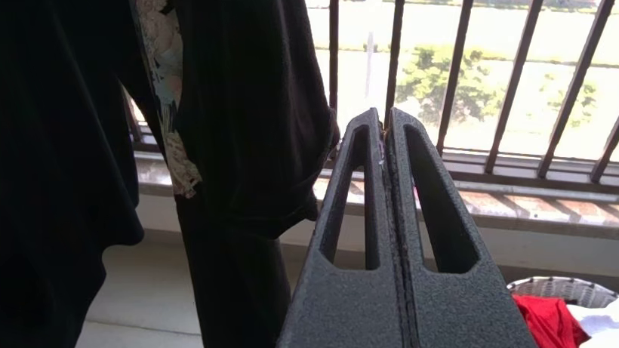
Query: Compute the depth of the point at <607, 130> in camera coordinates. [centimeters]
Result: 106.9 cm
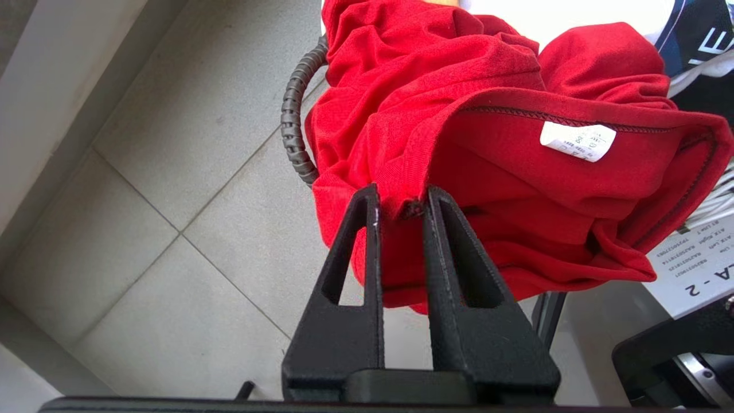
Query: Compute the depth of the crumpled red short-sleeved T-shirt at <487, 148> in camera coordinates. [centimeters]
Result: 16.7 cm
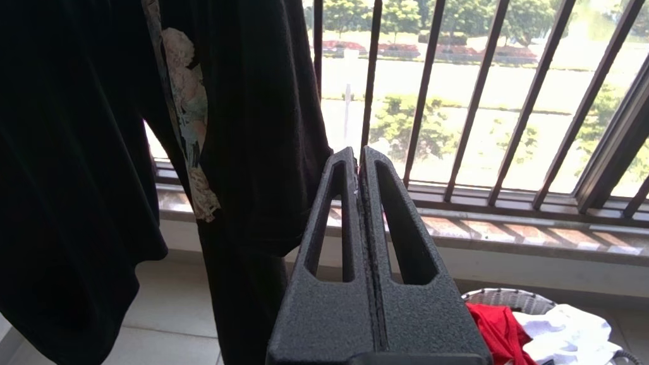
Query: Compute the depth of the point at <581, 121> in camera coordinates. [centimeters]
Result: 97.6 cm
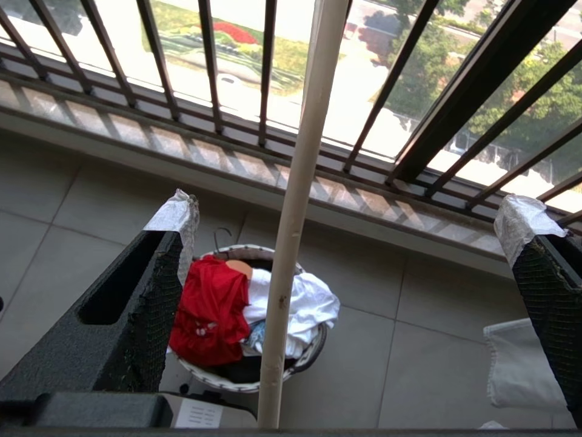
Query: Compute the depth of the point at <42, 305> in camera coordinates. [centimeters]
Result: 124.3 cm
